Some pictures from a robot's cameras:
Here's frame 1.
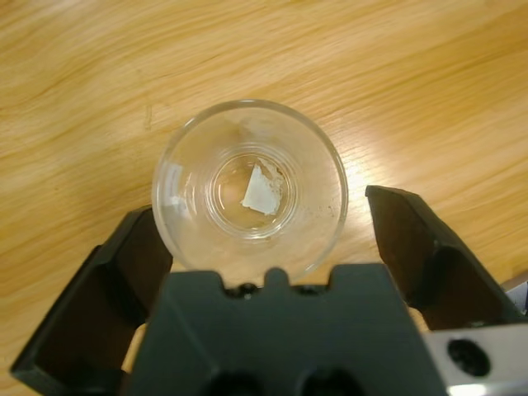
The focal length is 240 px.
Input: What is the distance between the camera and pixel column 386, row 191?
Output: approx. 104mm
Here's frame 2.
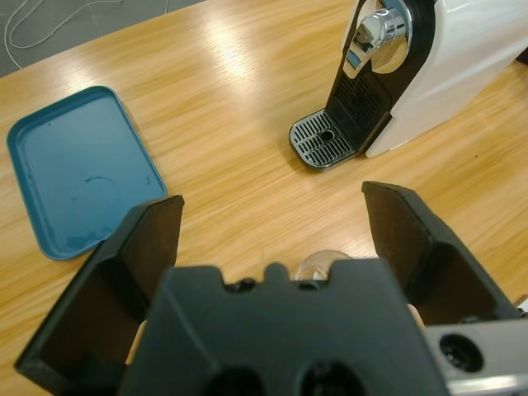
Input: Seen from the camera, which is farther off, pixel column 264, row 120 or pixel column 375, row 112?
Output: pixel column 264, row 120
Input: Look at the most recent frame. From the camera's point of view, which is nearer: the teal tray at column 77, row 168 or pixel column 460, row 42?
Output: pixel column 460, row 42
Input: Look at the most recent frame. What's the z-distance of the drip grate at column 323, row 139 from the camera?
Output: approx. 350mm
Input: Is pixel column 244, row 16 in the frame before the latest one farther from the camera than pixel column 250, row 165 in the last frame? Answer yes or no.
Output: no
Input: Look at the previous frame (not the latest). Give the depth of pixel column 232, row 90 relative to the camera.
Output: approx. 160mm
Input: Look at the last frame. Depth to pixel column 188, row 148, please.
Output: approx. 365mm
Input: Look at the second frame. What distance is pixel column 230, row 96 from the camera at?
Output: approx. 394mm
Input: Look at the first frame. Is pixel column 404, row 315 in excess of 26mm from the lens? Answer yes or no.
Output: yes
